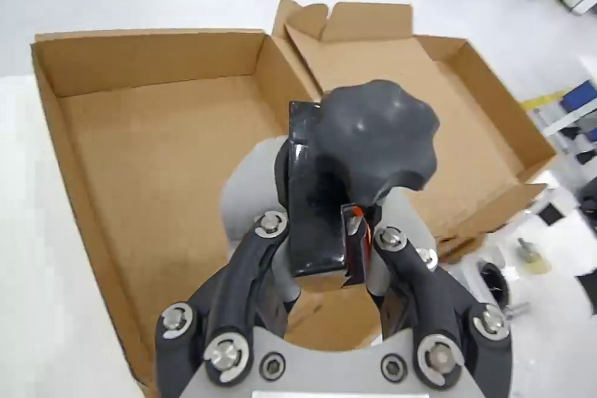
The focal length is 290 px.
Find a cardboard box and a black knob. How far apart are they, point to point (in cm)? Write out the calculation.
Cardboard box: at (151, 117), depth ≈ 28.7 cm
Black knob: at (373, 137), depth ≈ 6.8 cm
Offset in the image plane ≈ 19.6 cm
Depth offset = 28.7 − 6.8 = 21.9 cm
Straight-line distance = √(offset in the image plane² + depth offset²) = √(19.6² + 21.9²) = 29.4 cm
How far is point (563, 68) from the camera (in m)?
4.009
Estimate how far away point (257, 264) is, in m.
0.082
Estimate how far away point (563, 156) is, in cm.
265.7
